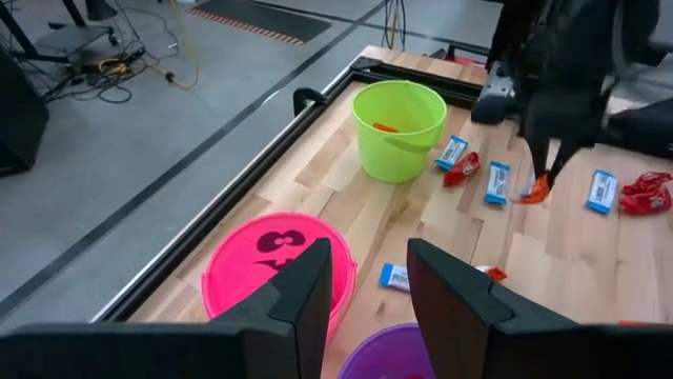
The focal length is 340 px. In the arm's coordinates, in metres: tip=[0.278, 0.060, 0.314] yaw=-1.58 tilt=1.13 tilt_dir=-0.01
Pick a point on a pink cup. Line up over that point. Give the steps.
Pink cup: at (276, 258)
Where the gripper would land: below the image
Gap right in the image ≈ -0.091 m
Gap up in the image ≈ 0.179 m
Image right, in the arm's axes = (cos(yaw), sin(yaw)) = (cos(-1.58), sin(-1.58)) = (-0.009, -1.000)
Image up, in the arm's axes = (-sin(yaw), cos(yaw)) = (1.000, -0.009)
Move = gap right · image right + gap up · image up = -0.091 · (-0.009, -1.000) + 0.179 · (1.000, -0.009) = (0.180, 0.089) m
New position = tip + move = (0.278, 0.060) + (0.180, 0.089) = (0.458, 0.149) m
Length of the move = √(0.180² + 0.089²) = 0.201 m
Lined up before moving (within 0.02 m)? 0.201 ≥ 0.02, so no
